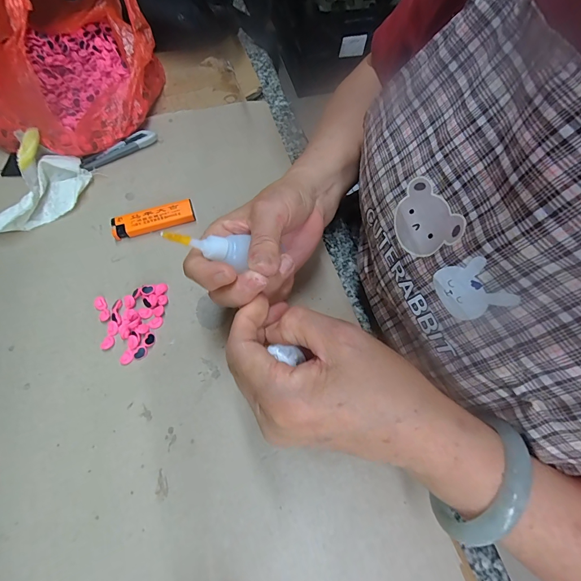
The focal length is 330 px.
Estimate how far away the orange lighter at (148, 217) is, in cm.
33.8
